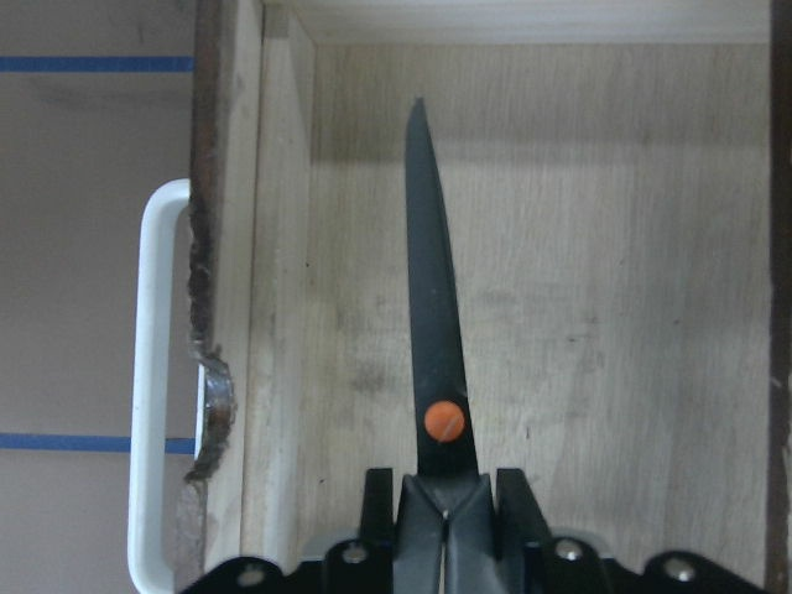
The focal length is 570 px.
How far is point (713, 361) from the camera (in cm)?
23.2
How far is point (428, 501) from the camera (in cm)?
14.0
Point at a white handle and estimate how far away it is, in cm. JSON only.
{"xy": [152, 576], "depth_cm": 22.5}
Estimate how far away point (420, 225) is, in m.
0.166
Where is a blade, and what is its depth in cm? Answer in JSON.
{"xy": [438, 365], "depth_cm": 15.1}
